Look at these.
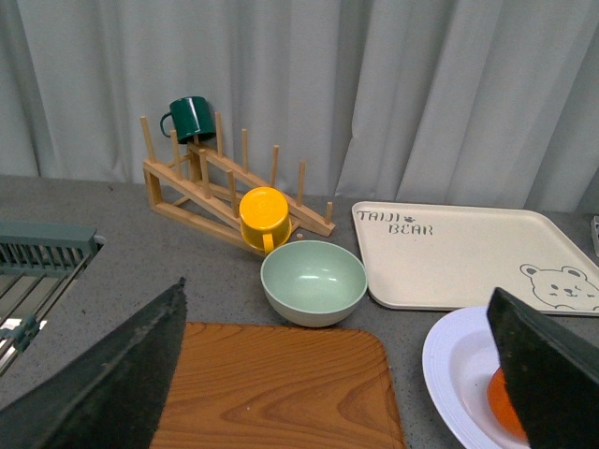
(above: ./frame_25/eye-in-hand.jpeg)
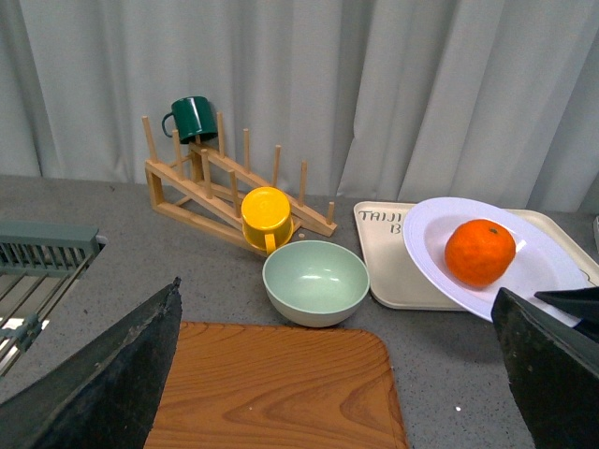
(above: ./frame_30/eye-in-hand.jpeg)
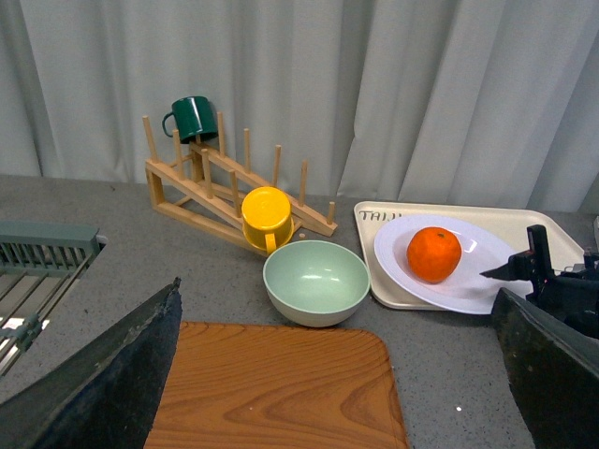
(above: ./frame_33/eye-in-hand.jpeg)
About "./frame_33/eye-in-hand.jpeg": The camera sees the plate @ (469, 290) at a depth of 55.0 cm.
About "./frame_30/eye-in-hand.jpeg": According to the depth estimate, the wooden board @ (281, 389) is 38.9 cm from the camera.
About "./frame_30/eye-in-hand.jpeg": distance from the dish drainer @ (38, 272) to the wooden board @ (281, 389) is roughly 48.3 cm
